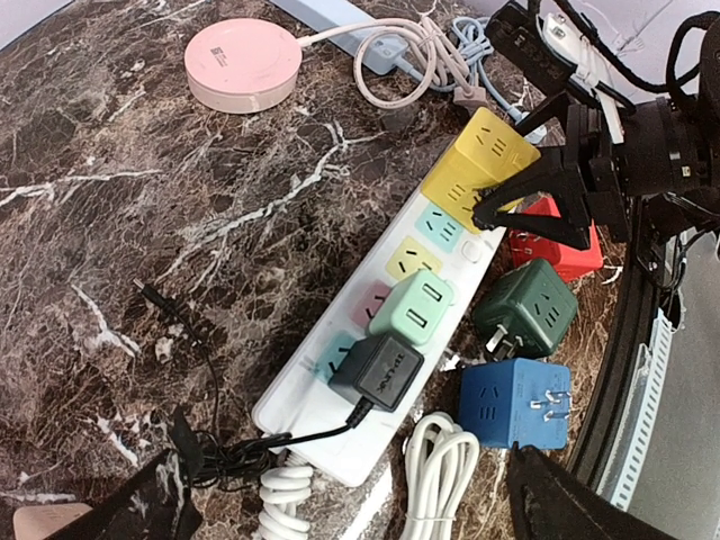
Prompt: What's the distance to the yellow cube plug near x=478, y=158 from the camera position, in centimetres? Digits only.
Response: 23.6

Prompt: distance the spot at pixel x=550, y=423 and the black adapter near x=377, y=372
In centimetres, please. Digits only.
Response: 13.9

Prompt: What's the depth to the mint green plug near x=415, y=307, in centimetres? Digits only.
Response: 20.1

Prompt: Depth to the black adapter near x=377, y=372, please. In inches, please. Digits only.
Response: 7.1

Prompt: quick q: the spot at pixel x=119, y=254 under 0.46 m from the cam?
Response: Yes

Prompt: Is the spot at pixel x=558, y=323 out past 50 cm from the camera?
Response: No

